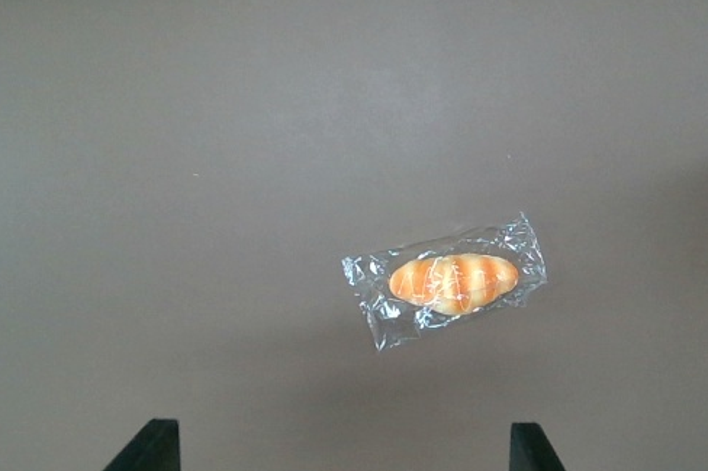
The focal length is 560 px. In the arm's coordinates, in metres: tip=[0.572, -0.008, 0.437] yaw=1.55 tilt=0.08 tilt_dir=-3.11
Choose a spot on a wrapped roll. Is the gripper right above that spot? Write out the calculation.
Wrapped roll: pixel (450, 278)
Where the gripper would land: (371, 236)
Gap right in the image ≈ 0.084 m
Gap up in the image ≈ -0.046 m
Image right, in the arm's axes = (cos(yaw), sin(yaw)) = (cos(1.55), sin(1.55)) = (0.021, 1.000)
Image up, in the arm's axes = (-sin(yaw), cos(yaw)) = (-1.000, 0.021)
Move = gap right × image right + gap up × image up = 0.084 × (0.021, 1.000) + (-0.046) × (-1.000, 0.021) = (0.048, 0.083) m
Target = tip + move = (0.572, -0.008) + (0.048, 0.083) = (0.620, 0.075) m
Distance to move = √(0.048² + 0.083²) = 0.096 m
Lined up (within 0.02 m)? 0.096 ≥ 0.02, so no
